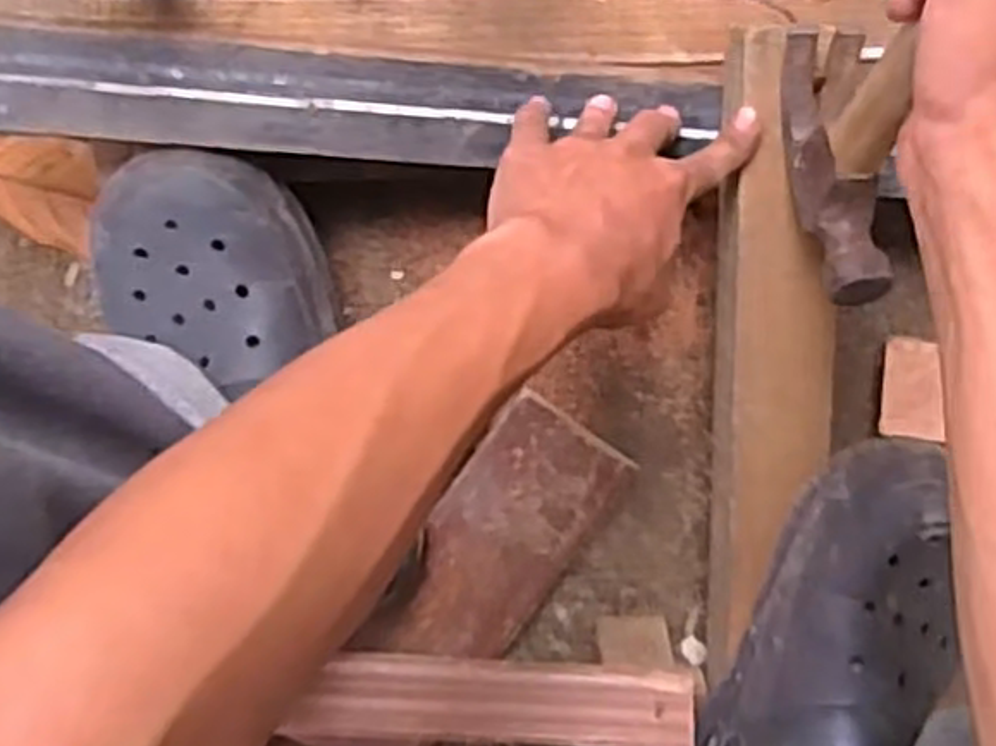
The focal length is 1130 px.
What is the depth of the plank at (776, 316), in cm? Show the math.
Endpoints: (747, 28), (726, 669)
True span ≈ 33.8 cm
Span in the image = sqrt((747 - 726)^2 + (669 - 28)^2) = 641 px
Depth = focal length * true span / span in the image = 1130 * 33.8 / 641 = 59.6 cm
